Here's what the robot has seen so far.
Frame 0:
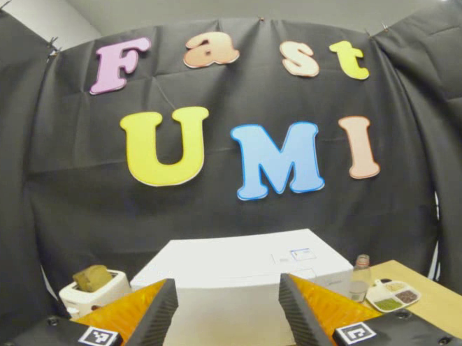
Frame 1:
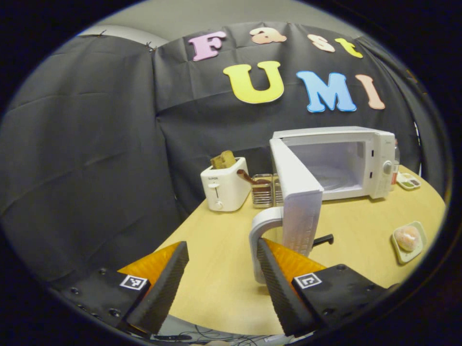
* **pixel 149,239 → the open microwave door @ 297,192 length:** 84.7 centimeters.
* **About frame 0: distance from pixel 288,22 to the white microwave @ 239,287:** 143.7 centimeters.
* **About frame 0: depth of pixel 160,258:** 51.1 centimeters.
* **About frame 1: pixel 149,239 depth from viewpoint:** 67.7 centimeters.
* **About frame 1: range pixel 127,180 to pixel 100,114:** 40.3 centimeters.
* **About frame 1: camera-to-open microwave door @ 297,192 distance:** 10.7 centimeters.
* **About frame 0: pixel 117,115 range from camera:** 84.7 centimeters.
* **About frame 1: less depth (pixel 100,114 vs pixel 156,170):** Pixel 100,114.
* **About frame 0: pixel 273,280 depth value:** 36.2 centimeters.
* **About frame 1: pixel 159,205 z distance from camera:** 79.3 centimeters.
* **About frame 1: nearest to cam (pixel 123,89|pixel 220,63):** Pixel 123,89.
